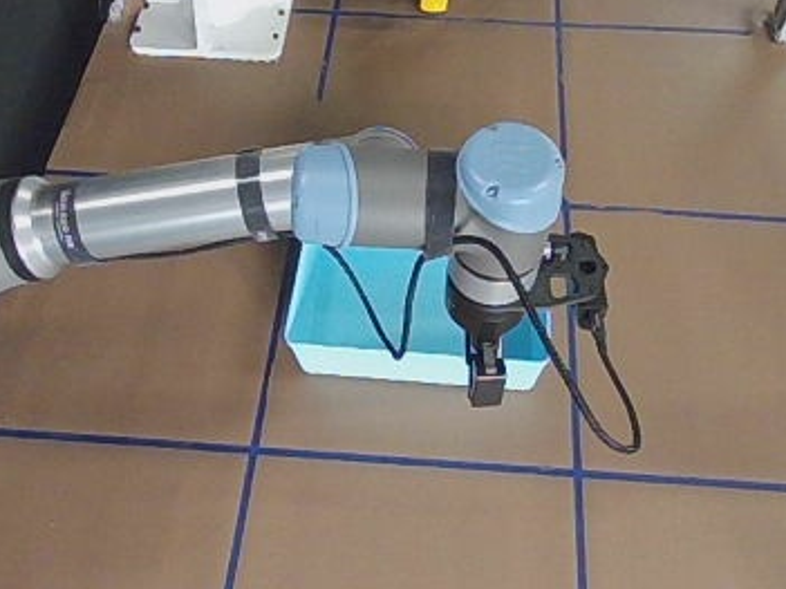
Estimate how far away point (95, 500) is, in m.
0.99
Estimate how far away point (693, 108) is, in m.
1.35
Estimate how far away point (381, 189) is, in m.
0.58
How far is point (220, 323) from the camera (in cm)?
112.3
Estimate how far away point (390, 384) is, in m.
1.07
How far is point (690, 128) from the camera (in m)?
1.33
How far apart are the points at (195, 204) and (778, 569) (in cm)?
76.8
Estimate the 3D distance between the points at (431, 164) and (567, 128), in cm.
78.5
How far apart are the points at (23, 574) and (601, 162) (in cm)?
95.2
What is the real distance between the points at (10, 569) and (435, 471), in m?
0.50
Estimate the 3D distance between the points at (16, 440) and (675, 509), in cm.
80.9
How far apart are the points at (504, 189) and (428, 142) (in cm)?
76.0
